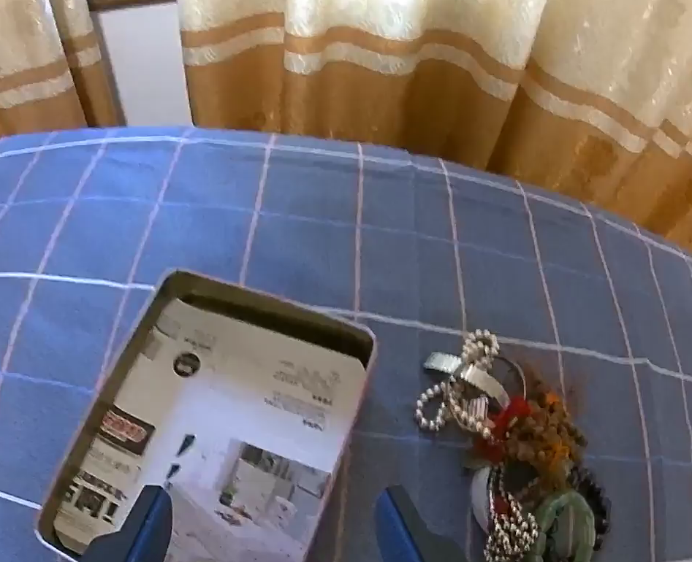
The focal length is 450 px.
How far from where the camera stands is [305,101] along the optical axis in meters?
0.696

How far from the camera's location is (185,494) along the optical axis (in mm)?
245

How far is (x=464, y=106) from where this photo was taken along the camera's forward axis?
770mm

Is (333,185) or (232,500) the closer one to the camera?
(232,500)

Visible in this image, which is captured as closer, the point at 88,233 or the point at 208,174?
the point at 88,233

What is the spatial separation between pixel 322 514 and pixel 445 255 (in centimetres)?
24.0

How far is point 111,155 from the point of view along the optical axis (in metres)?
0.415

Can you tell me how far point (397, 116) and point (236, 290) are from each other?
58.2 cm

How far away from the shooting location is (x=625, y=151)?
70.3 centimetres

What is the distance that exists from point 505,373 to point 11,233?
1.516 feet

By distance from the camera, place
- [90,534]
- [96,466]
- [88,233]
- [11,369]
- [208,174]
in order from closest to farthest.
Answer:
[90,534]
[96,466]
[11,369]
[88,233]
[208,174]

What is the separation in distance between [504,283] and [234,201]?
249 millimetres

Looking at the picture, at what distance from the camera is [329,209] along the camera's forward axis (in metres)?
0.402

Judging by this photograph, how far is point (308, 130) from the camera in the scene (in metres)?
0.752

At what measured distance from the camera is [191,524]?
234 millimetres

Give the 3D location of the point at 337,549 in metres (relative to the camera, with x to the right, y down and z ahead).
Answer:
(-0.001, 0.163, 0.240)

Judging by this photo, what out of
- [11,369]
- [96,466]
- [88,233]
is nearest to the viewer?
[96,466]

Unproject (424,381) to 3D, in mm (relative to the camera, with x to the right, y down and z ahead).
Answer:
(58, 71, 319)

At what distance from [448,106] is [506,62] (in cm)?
16.6

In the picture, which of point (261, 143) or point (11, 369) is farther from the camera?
point (261, 143)

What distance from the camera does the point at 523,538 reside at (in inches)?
9.22

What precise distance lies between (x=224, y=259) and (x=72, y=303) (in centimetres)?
13.0

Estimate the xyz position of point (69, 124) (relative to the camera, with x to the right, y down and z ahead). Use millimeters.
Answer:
(-474, -314, 671)
